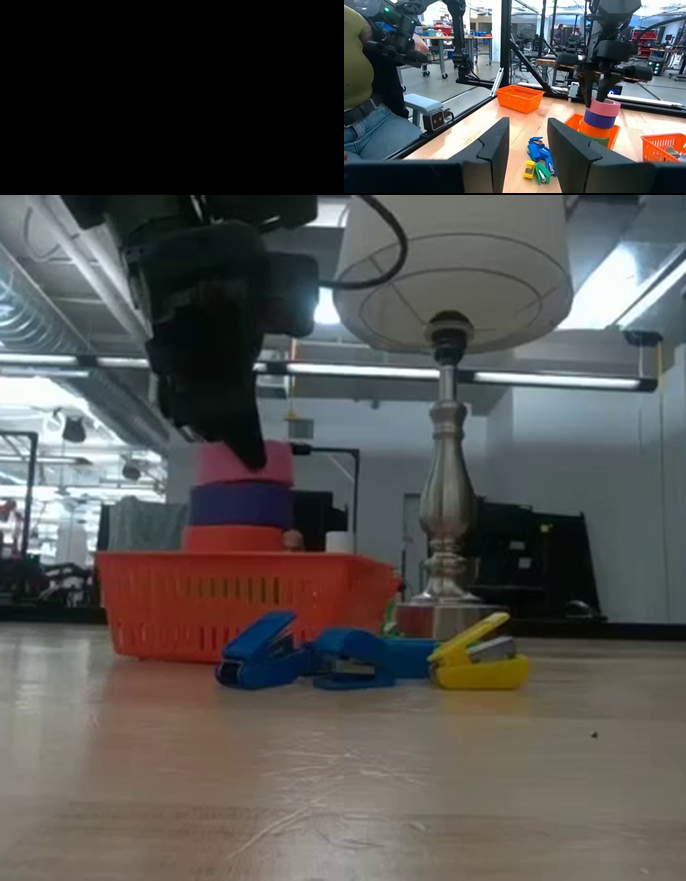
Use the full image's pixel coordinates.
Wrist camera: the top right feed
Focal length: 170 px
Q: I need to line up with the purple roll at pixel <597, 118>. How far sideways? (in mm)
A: 152 mm to the right
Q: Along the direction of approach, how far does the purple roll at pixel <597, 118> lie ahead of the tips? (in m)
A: 0.207 m
